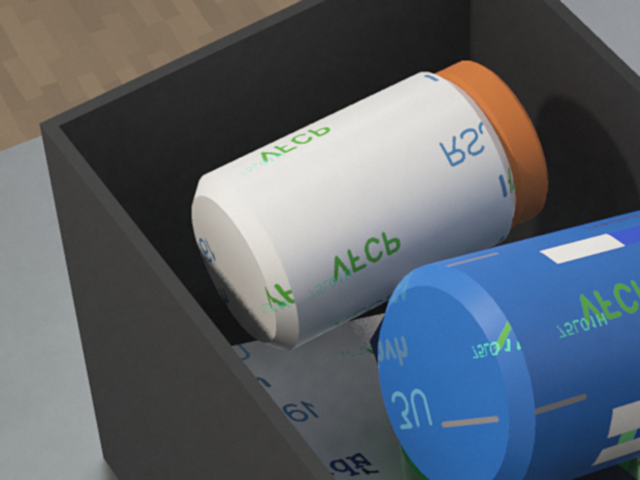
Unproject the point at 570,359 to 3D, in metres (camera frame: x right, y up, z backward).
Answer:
(0.082, -0.039, -0.738)

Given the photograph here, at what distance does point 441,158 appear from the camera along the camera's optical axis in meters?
0.83

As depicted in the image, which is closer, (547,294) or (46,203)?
(547,294)

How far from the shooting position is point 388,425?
3.050ft

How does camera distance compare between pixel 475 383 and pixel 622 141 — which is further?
pixel 622 141

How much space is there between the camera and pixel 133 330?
0.87 meters

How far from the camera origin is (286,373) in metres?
0.95

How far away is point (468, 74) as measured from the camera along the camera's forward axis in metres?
0.86

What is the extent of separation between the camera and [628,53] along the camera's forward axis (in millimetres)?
1174

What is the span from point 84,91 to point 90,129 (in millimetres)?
1441

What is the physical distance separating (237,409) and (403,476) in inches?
4.53

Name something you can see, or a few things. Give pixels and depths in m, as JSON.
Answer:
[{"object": "jar", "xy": [367, 201], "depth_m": 0.822}]

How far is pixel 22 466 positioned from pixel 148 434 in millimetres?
117

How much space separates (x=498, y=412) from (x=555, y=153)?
0.736ft

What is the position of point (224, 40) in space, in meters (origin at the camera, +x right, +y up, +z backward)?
(-0.037, 0.077, -0.878)

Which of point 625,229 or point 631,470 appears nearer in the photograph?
point 625,229

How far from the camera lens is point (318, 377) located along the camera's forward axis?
0.95 m

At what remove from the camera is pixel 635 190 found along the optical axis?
0.89 metres
